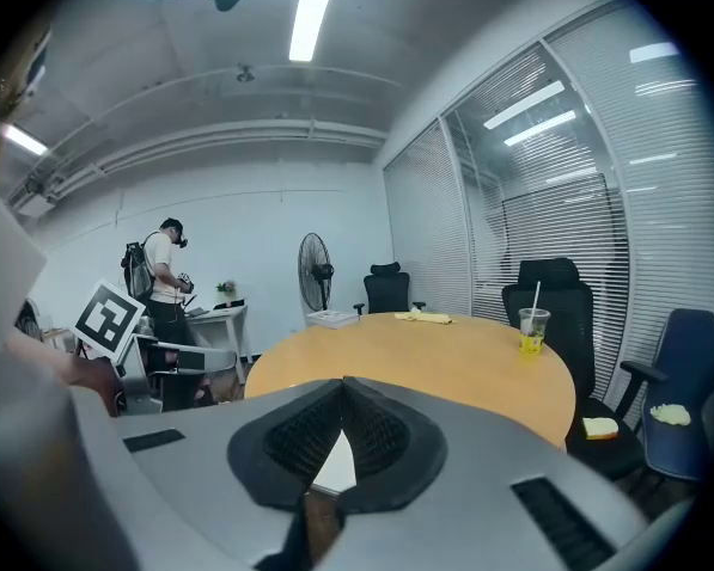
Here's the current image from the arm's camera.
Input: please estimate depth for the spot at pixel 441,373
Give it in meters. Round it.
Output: 0.41
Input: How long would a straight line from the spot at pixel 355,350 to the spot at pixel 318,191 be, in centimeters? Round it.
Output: 222
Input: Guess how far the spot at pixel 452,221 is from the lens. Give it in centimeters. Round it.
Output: 141
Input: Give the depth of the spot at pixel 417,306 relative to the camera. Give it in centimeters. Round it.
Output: 162
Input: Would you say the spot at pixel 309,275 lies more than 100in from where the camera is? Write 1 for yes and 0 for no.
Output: 0
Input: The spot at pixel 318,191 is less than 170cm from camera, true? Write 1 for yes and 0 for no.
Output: 0
